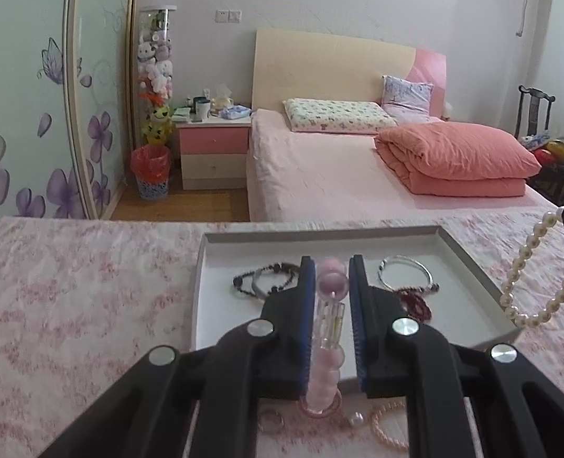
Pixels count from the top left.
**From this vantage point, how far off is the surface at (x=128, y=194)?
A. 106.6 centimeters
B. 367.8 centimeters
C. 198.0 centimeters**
C.

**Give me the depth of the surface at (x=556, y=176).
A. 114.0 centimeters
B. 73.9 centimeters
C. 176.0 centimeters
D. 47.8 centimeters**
C.

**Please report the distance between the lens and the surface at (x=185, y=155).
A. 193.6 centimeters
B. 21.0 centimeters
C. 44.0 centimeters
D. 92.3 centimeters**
A.

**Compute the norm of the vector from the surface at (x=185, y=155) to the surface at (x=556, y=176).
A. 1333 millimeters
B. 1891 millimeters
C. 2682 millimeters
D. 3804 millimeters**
C.

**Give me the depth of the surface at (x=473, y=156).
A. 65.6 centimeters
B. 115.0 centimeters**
B.

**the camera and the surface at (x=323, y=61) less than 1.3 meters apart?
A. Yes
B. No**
B.

